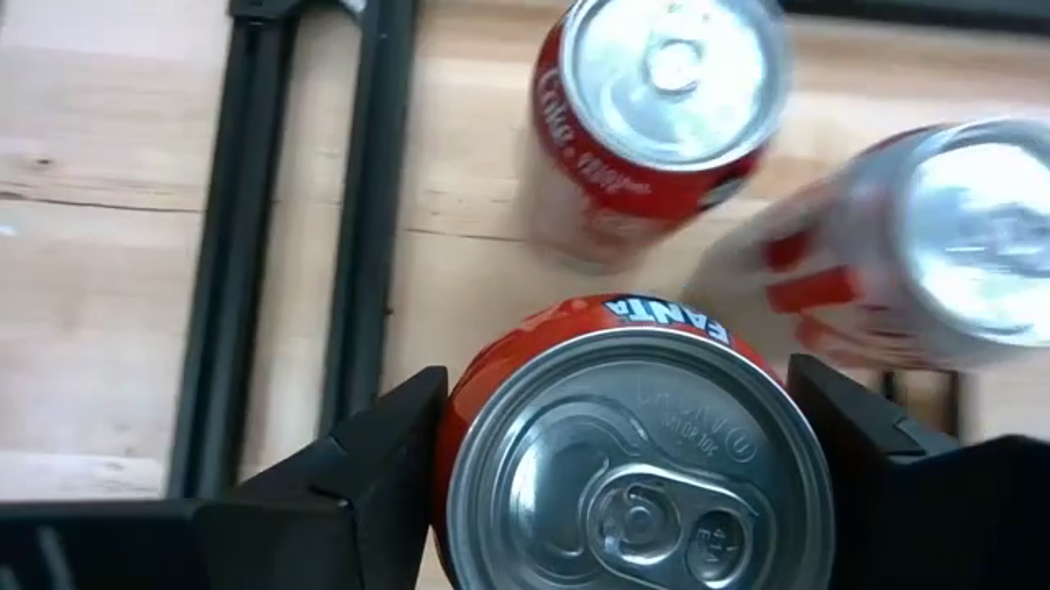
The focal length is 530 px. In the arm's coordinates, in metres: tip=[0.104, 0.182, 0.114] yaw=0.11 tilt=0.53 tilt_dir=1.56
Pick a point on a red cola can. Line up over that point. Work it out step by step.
Red cola can: at (883, 276)
Where the gripper would land: (577, 391)
Gap right in the image ≈ 0.073 m
Gap up in the image ≈ 0.026 m
Image right, in the arm's axes = (cos(yaw), sin(yaw)) = (cos(0.11), sin(0.11)) = (0.994, 0.110)
Image up, in the arm's axes = (-sin(yaw), cos(yaw)) = (-0.110, 0.994)
Move = gap right × image right + gap up × image up = 0.073 × (0.994, 0.110) + 0.026 × (-0.110, 0.994) = (0.070, 0.034) m
Target = tip + move = (0.104, 0.182) + (0.070, 0.034) = (0.174, 0.216) m
Length of the move = √(0.070² + 0.034²) = 0.078 m
Lined up to begin with (within 0.02 m)? 0.078 ≥ 0.02, so no
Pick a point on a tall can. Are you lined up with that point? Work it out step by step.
Tall can: at (661, 74)
Where the gripper would land: (577, 391)
Gap right in the image ≈ 0.020 m
Gap up in the image ≈ 0.071 m
Image right, in the arm's axes = (cos(yaw), sin(yaw)) = (cos(0.11), sin(0.11)) = (0.994, 0.110)
Image up, in the arm's axes = (-sin(yaw), cos(yaw)) = (-0.110, 0.994)
Move = gap right × image right + gap up × image up = 0.020 × (0.994, 0.110) + 0.071 × (-0.110, 0.994) = (0.012, 0.073) m
Target = tip + move = (0.104, 0.182) + (0.012, 0.073) = (0.116, 0.255) m
Length of the move = √(0.012² + 0.073²) = 0.074 m
Lined up (within 0.02 m)? 0.074 ≥ 0.02, so no
